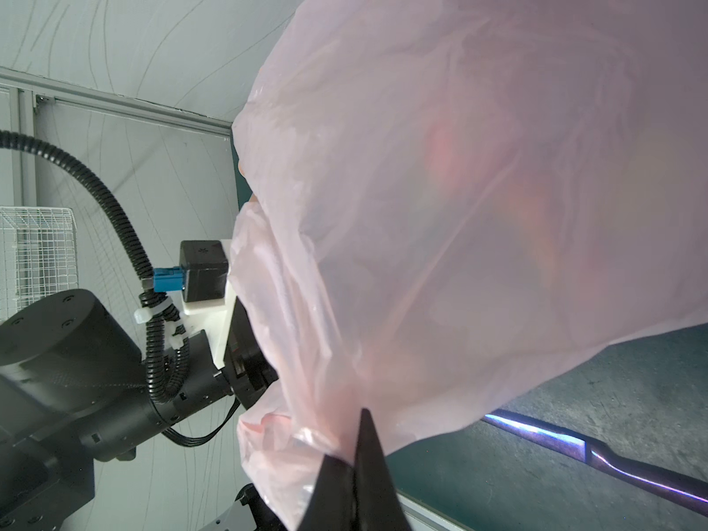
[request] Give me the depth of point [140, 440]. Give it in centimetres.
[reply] 23.6 cm
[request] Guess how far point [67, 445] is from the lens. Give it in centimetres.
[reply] 21.4 cm
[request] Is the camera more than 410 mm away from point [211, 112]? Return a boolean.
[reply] true
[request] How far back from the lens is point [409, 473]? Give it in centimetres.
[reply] 41.8 cm
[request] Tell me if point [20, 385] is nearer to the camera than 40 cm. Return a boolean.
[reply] true
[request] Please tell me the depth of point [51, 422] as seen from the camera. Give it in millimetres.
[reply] 204 mm
